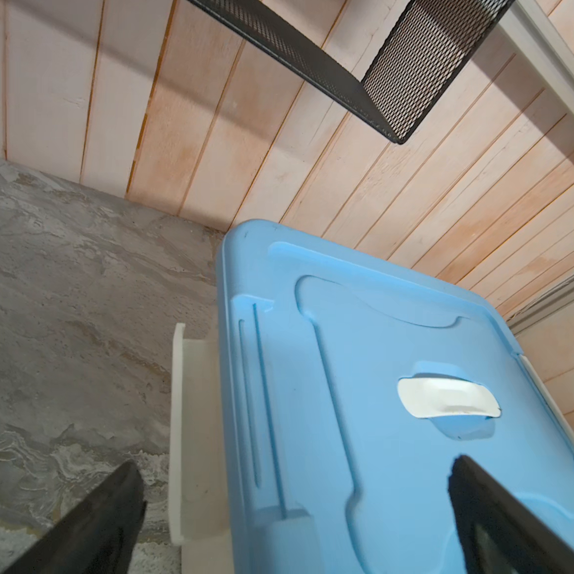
**Question:** Which of these is nearer to the robot's fingertips: the blue lid at (335, 324) or the marble at (14, 287)? Answer in JSON.
**Answer:** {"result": "blue lid"}

